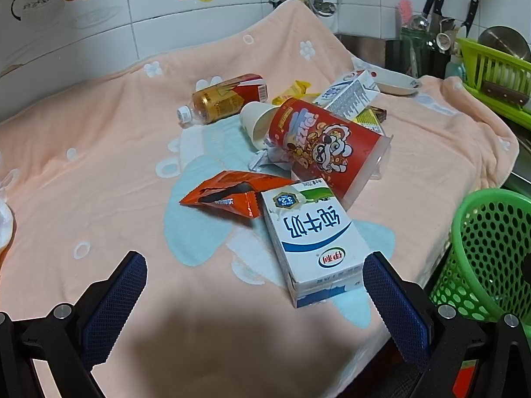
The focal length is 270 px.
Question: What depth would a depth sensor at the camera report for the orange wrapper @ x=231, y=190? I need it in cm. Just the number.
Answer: 26.1

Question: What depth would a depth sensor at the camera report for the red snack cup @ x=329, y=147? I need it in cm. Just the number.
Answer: 24.2

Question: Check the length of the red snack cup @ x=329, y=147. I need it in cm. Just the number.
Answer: 11.3

